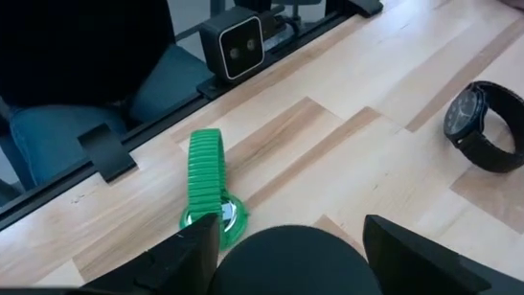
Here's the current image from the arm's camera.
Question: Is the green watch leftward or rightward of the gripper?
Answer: Left

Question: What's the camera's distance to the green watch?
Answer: 7.1 inches

